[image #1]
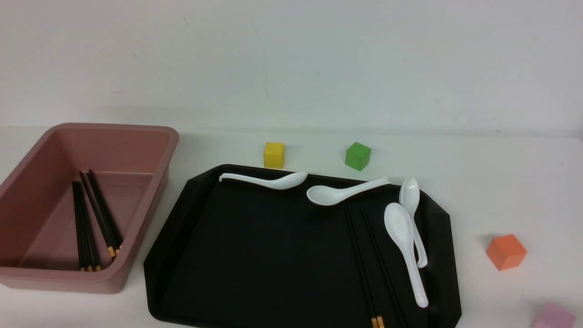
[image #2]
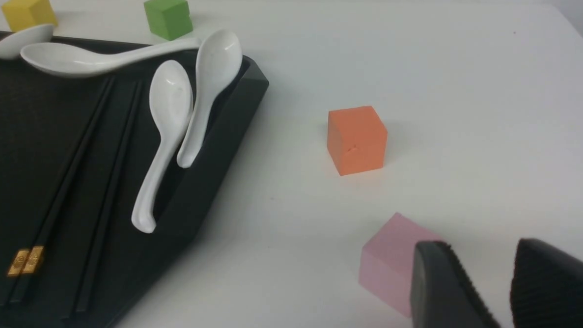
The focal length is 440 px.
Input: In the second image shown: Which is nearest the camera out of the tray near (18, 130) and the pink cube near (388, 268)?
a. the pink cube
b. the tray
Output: a.
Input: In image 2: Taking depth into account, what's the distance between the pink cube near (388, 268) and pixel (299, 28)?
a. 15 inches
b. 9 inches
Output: a.
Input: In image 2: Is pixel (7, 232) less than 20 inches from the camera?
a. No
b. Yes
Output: b.
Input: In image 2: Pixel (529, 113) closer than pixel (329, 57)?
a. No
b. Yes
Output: b.
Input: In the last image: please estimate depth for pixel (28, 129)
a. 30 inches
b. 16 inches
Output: b.
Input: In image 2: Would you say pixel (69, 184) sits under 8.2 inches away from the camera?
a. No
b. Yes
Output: a.
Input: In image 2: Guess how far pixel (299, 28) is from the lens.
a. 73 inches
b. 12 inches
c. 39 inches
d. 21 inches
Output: d.
